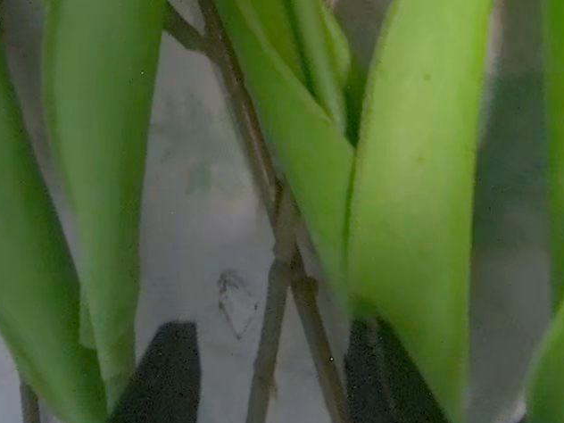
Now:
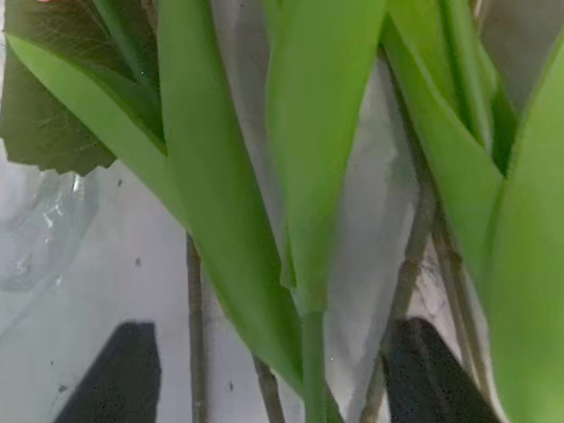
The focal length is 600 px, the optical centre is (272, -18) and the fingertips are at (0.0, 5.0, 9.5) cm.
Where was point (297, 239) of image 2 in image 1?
[93, 287]
